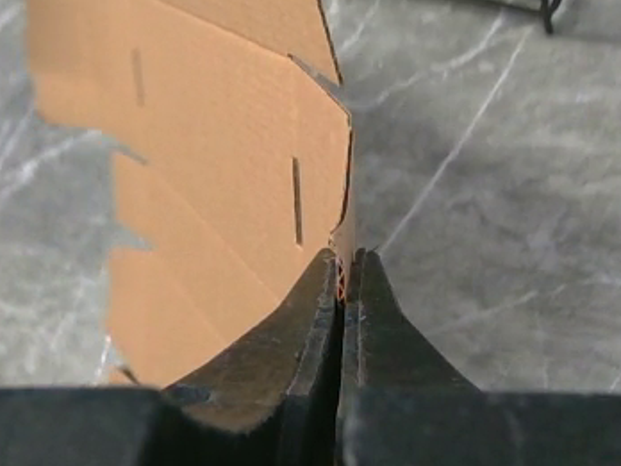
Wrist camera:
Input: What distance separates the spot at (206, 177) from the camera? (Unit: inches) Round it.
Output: 12 inches
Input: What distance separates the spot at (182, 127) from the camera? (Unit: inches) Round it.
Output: 12 inches
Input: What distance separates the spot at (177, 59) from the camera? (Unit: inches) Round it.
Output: 11 inches
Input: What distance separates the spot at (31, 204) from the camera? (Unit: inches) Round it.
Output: 20 inches
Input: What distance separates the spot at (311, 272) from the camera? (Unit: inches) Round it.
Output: 5 inches
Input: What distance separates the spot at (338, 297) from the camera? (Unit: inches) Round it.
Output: 5 inches
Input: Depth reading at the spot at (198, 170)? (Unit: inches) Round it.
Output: 12 inches
